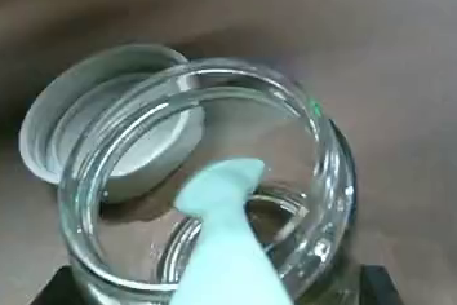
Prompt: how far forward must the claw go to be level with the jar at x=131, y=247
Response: 0.042 metres ahead.

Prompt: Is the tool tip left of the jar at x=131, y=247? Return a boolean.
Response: false

